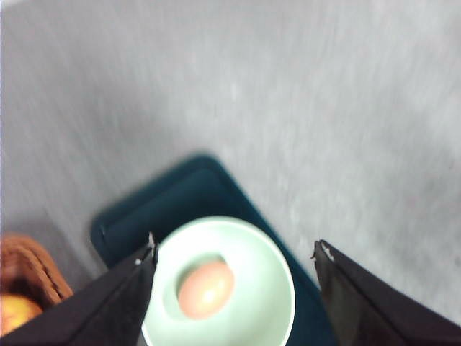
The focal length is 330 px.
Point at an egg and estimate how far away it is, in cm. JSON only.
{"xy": [207, 288], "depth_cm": 32.8}
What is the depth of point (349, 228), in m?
0.400
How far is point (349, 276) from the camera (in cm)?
9.8
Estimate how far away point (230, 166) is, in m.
0.408
